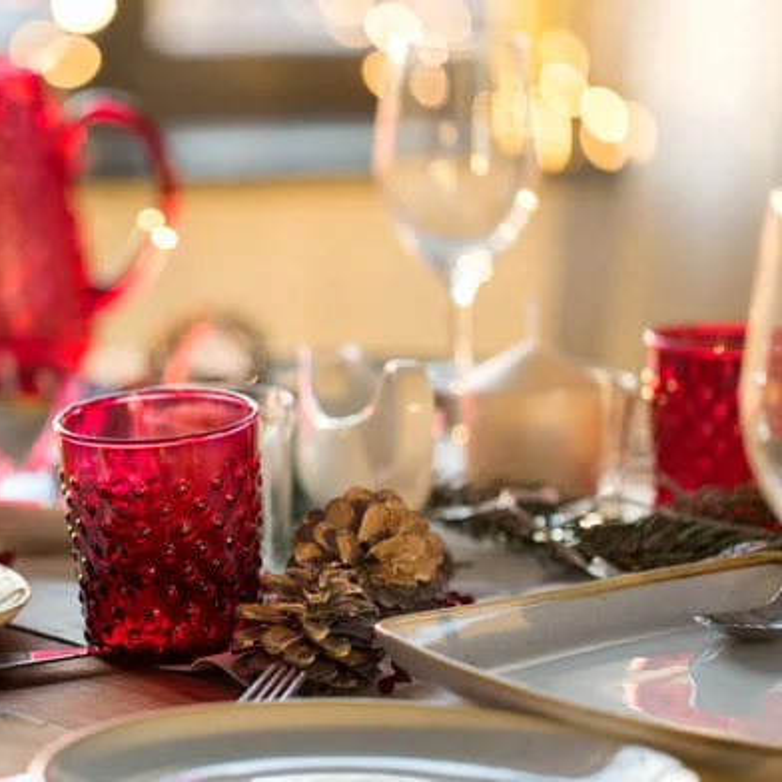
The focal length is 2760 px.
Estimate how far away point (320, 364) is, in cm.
128.9
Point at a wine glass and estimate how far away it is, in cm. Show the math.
Position in the image: (457, 162)
Edges: (453, 50), (461, 374)
Apparent size = √((461 - 453)² + (374 - 50)²) = 324 px
Actual size ≈ 16.9 cm
Distance from the camera = focal length × actual size / apparent size = 2760 × 16.9 / 324 = 144.0 cm
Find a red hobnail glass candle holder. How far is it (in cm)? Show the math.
Position in the image: (162, 517)
Edges: (160, 388), (164, 659)
Apparent size = √((164 - 160)² + (659 - 388)²) = 271 px
Actual size ≈ 10.8 cm
Distance from the camera = focal length × actual size / apparent size = 2760 × 10.8 / 271 = 110.0 cm
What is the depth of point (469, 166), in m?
1.460
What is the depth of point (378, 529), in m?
1.104
